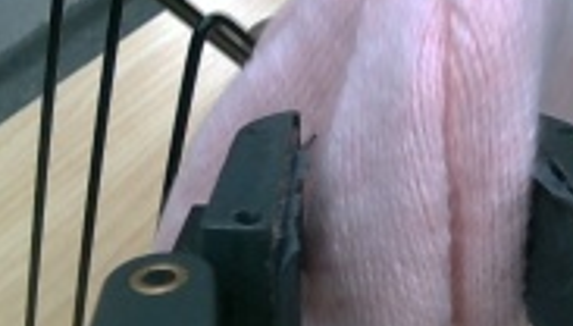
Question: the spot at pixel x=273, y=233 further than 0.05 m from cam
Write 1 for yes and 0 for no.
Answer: 1

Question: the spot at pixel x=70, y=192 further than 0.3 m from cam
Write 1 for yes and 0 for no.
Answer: 1

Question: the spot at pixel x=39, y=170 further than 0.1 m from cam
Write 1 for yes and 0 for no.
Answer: 1

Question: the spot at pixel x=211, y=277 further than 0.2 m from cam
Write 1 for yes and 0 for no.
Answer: 0

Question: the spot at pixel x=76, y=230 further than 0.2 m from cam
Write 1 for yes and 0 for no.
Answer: 1

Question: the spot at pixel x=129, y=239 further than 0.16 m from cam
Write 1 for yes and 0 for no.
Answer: 1

